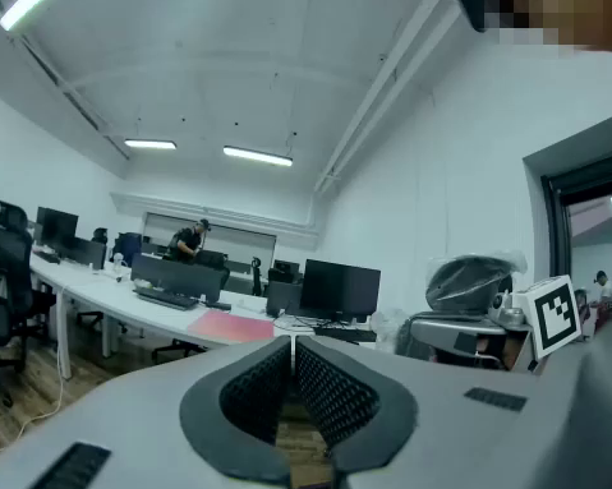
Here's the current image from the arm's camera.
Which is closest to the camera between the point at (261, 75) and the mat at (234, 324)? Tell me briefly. Going with the mat at (234, 324).
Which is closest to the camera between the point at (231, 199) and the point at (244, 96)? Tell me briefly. Going with the point at (244, 96).
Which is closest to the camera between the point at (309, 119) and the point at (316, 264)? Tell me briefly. Going with the point at (316, 264).
